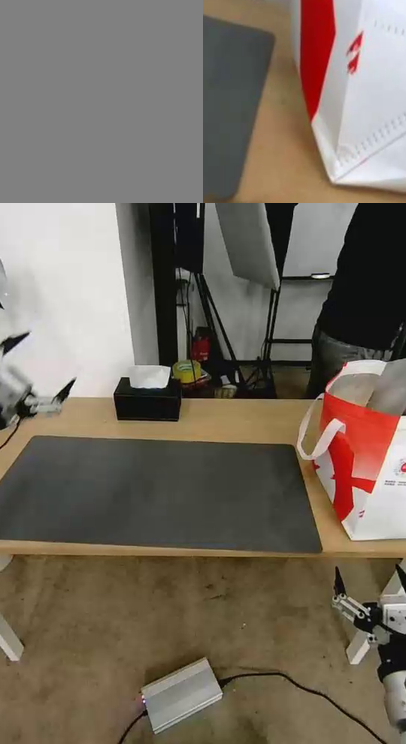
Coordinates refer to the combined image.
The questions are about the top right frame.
Camera-to-spot at pixel (310, 151) range, in cm? Round it. Return JSON. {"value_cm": 29}
What's the camera depth reading for the spot at pixel (281, 137), in cm? Round it. Return JSON. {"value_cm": 30}
Taking the spot at pixel (287, 146) as the closer one, how much farther is the spot at pixel (205, 96), in cm? Round it. Return JSON. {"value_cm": 4}
